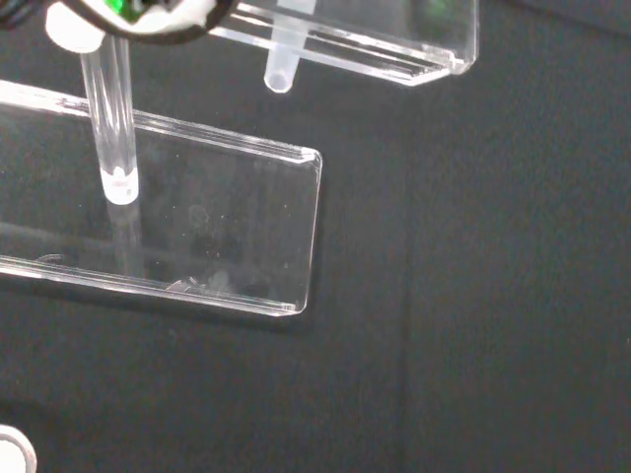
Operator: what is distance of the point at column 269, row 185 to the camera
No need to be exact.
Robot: Somewhere near 33cm.
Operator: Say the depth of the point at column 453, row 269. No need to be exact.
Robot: Looks like 34cm.
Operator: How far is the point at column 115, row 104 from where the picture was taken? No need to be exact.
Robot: That's 22cm.
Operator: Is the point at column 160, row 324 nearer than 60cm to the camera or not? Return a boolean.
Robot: True
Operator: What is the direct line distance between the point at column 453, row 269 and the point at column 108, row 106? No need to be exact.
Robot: ~20cm
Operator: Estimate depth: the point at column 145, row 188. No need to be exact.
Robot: 31cm, roughly.
